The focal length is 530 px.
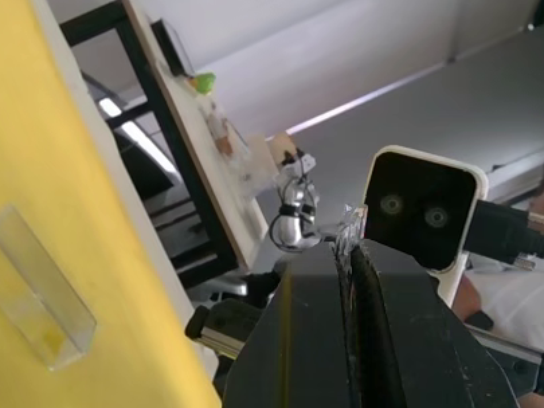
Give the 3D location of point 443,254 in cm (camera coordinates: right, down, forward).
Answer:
(6.5, 1.9, 19.9)

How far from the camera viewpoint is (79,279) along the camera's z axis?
1.270 feet

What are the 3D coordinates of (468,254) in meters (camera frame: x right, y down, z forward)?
(0.074, 0.019, 0.199)

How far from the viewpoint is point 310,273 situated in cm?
7.9

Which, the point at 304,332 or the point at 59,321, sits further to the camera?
the point at 59,321

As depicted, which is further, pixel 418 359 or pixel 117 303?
pixel 117 303

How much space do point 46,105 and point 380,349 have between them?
0.479 m

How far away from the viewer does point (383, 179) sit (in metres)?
0.208

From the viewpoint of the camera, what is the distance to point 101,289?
41.9 centimetres

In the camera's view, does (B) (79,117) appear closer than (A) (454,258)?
No

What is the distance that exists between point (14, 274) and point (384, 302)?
246mm

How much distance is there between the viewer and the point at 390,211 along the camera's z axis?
0.208m

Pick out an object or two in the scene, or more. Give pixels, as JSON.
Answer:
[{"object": "clear cover", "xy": [23, 285]}]

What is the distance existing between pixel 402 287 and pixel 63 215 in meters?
0.383

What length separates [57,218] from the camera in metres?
0.395

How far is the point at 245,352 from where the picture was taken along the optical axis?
0.219 ft

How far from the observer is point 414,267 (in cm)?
8.1

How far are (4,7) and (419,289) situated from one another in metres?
0.522
